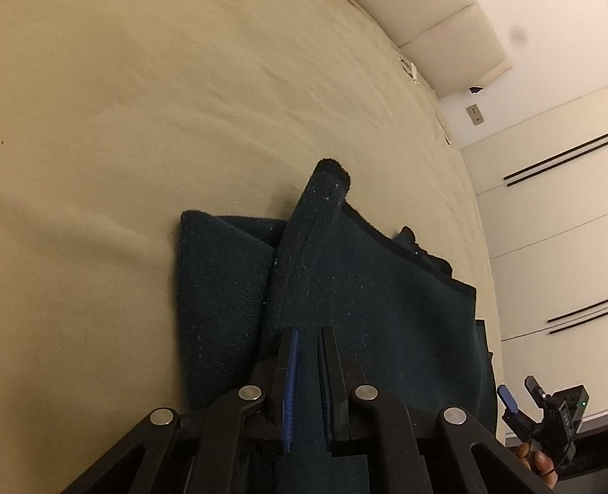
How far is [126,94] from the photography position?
0.328ft

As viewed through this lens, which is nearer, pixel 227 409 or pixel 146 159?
pixel 227 409

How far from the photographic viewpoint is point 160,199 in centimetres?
10.2

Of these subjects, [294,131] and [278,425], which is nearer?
[278,425]

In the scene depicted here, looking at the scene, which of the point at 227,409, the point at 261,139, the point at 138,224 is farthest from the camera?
the point at 261,139

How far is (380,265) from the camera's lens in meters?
0.168

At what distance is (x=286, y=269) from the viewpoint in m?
0.119

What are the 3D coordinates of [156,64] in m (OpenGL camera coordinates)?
(-0.079, 0.099, -0.115)

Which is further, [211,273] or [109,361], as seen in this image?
[211,273]

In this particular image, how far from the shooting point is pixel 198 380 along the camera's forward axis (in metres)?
0.086

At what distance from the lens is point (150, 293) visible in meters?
0.085

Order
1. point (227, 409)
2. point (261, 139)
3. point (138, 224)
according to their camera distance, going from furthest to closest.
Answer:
1. point (261, 139)
2. point (138, 224)
3. point (227, 409)

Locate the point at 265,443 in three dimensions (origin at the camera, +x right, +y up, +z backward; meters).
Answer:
(-0.010, -0.050, -0.060)

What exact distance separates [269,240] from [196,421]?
80 mm

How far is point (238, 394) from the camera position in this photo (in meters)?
0.070

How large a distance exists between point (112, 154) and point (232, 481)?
0.115 meters

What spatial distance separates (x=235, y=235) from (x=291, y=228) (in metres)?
0.028

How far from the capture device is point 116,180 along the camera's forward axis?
9.0 centimetres

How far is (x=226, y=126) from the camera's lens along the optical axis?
0.138 meters

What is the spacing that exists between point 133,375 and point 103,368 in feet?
0.033

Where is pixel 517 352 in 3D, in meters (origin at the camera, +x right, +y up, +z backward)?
(1.096, -0.526, -1.099)

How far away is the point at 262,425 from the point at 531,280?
1615mm

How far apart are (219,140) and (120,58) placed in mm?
75
